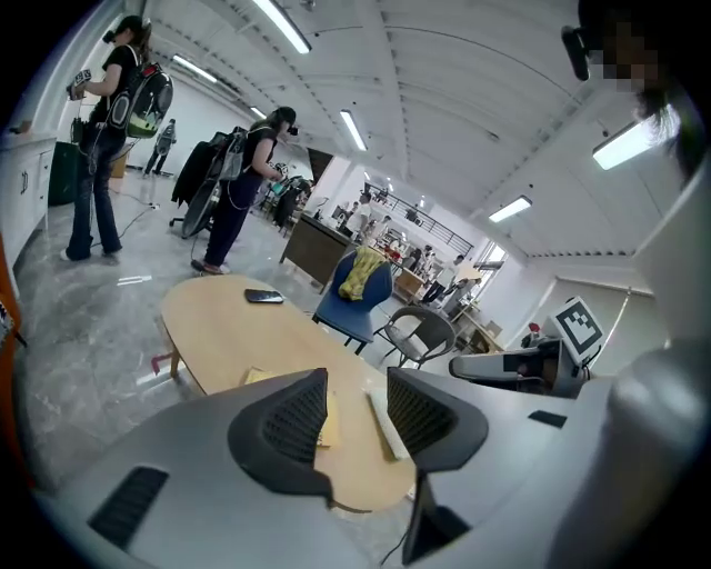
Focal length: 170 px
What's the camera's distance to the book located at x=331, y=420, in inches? Maybe 13.7in.
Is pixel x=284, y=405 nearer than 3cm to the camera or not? Nope.
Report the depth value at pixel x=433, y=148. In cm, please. Around 222.3cm.
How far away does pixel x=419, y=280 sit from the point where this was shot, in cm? It's roughly 373.1cm from the lens.
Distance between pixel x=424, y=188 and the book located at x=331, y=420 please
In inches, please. Around 177.9in.
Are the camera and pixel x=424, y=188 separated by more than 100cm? Yep.
